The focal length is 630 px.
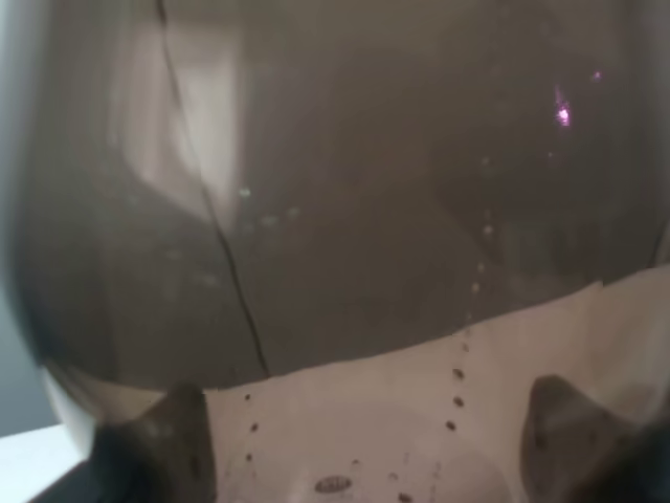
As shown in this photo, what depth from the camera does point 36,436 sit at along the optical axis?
33.7cm

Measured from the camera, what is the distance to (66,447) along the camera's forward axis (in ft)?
1.080

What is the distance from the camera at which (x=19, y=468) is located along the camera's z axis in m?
0.322
